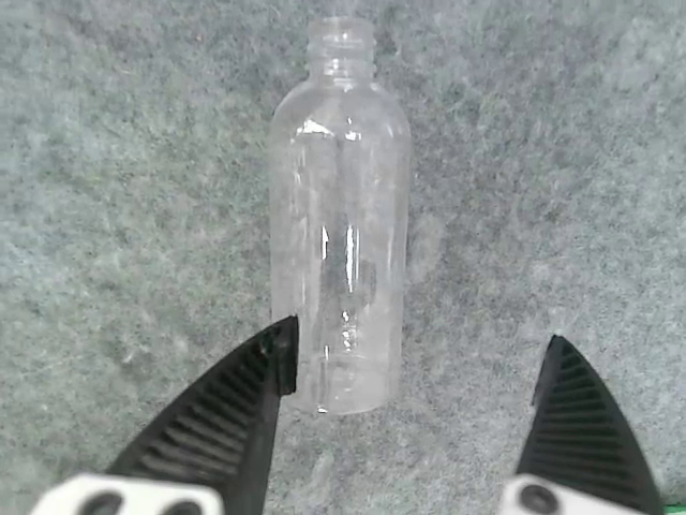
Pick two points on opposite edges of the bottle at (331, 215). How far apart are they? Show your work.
Actual size: about 4.8 cm
Edge pixels: (270, 215), (406, 215)
Size in the image = 406 - 270 = 136 px
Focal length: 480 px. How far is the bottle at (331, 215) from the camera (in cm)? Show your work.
Distance from the camera = focal length * actual size / size in the image = 480 * 4.8 / 136 = 16.9 cm
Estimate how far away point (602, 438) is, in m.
0.088
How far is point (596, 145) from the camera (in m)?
0.181
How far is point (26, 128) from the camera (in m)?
0.151
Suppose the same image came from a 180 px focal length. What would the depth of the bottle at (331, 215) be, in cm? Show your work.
Distance from the camera = focal length * actual size / size in the image = 180 * 4.8 / 136 = 6.4 cm
